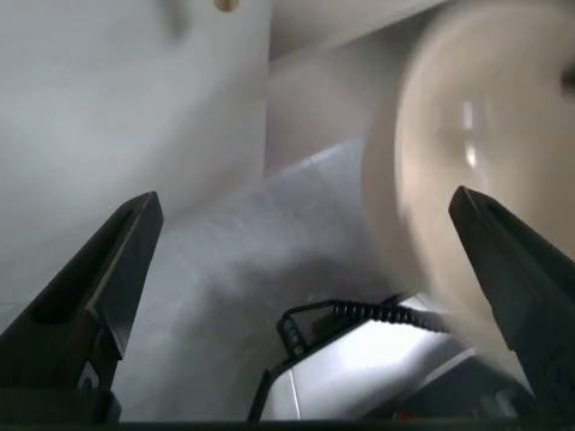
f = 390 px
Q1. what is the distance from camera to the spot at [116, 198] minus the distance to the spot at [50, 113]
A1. The front-to-back separation from the spot at [50, 113] back to the spot at [116, 198] is 0.158 metres.

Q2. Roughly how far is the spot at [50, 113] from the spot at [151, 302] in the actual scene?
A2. Measured in 3D, the distance from the spot at [50, 113] to the spot at [151, 302] is 0.501 metres.

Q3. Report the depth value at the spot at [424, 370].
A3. The camera is separated from the spot at [424, 370] by 0.479 metres.

